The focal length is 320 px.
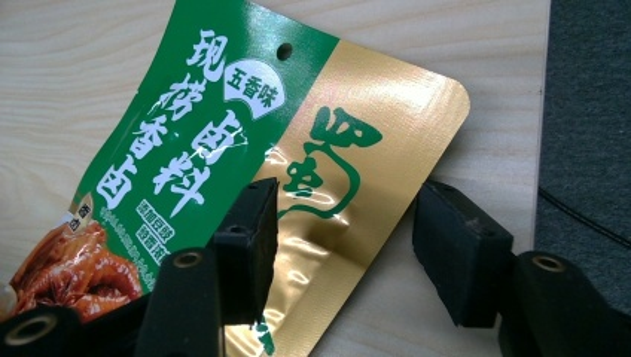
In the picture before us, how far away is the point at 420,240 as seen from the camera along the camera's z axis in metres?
0.091

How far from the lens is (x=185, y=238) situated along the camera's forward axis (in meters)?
0.132

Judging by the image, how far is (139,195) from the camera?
149 mm

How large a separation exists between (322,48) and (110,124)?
139 millimetres

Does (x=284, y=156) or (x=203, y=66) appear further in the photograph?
(x=203, y=66)

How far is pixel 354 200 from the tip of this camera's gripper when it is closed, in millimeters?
5

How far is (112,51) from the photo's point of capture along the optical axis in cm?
21.4

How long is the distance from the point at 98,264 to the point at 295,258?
9.8 centimetres

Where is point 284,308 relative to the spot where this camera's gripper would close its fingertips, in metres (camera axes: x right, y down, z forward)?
(-0.019, 0.039, 0.000)

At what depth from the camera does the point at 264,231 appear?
3.09 inches

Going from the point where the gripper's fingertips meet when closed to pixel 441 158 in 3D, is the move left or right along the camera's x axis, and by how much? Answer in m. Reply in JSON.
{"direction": "right", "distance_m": 0.035}

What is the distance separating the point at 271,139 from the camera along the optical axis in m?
0.132

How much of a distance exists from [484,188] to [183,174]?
0.119 metres

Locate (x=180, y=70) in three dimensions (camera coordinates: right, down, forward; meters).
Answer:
(-0.069, -0.056, 0.166)

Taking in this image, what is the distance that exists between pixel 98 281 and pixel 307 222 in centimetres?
10.2

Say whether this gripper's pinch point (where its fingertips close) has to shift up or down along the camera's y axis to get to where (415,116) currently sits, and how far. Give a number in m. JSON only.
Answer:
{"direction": "up", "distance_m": 0.028}

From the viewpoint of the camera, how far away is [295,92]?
5.20 inches

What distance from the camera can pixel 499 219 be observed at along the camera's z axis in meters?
0.099

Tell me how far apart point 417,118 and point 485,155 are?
0.025 metres

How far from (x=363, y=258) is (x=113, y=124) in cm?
16.8

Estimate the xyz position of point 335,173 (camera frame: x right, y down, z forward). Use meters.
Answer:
(0.007, -0.002, 0.117)

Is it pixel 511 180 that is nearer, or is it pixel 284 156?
pixel 511 180

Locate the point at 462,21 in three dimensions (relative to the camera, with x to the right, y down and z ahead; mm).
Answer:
(56, -60, 122)

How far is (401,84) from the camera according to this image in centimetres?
11.6

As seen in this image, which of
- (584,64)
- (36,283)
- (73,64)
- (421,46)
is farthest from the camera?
(584,64)

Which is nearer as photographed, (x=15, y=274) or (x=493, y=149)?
(x=493, y=149)

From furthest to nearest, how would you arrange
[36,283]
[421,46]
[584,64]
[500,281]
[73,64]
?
[584,64] → [73,64] → [36,283] → [421,46] → [500,281]
